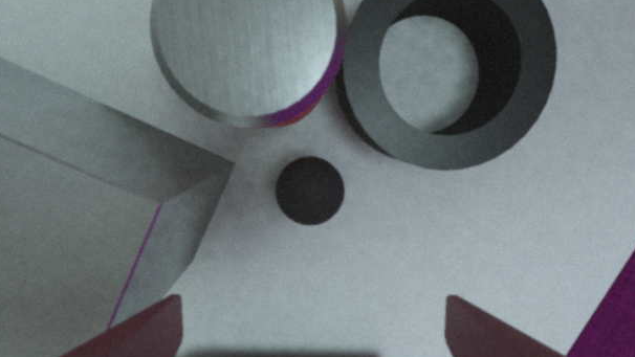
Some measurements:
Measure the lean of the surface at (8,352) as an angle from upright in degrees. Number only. 90
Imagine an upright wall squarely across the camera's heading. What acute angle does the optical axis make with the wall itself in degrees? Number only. 8
